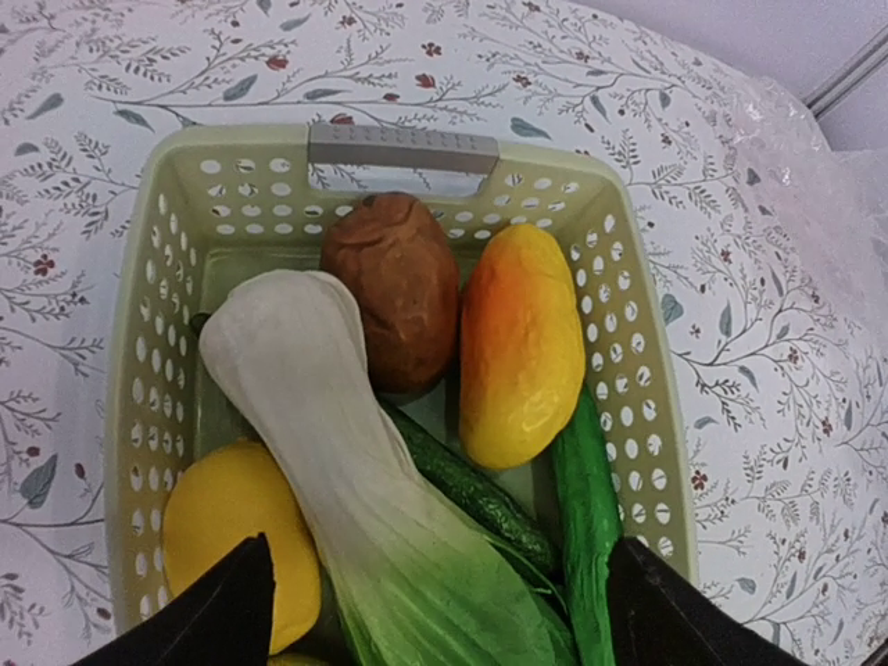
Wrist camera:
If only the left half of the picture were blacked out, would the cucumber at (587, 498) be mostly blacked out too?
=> no
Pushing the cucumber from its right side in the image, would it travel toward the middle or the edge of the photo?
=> the middle
